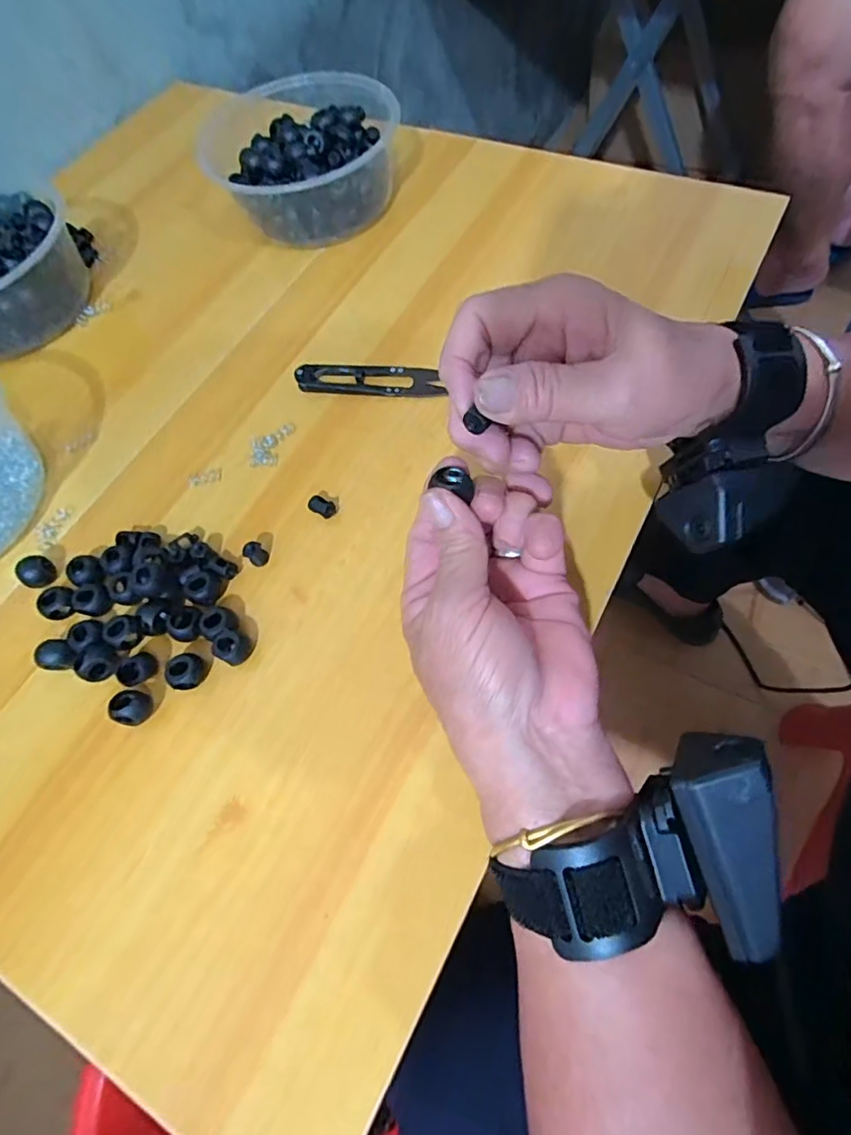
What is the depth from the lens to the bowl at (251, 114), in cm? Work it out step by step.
Edge pixels: (197, 159), (394, 159)
Physical span parallel to the image plane ≈ 14.5 cm
Apparent span = 394 − 197 = 197 px
Focal length ≈ 550 px
Distance = focal length × physical span ÷ apparent span = 550 × 14.5 ÷ 197 = 40.5 cm
